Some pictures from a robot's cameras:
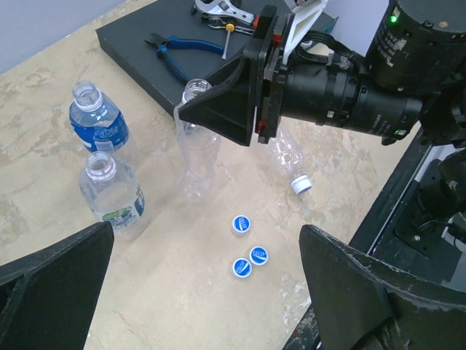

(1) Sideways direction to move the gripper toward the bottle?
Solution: Left
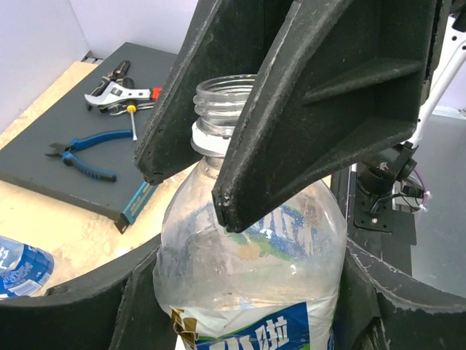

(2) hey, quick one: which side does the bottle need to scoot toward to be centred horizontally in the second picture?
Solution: Right
